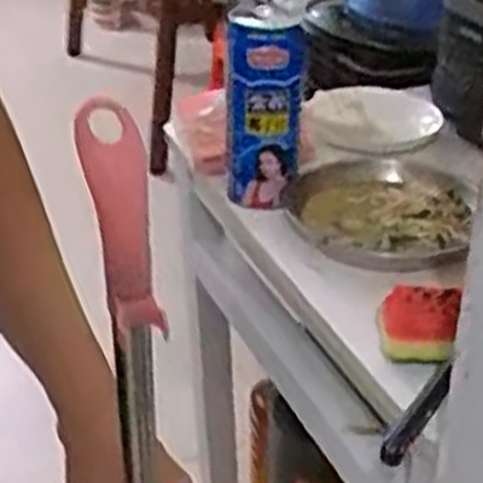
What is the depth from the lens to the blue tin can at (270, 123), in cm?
97.7
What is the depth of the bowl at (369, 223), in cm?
99.5
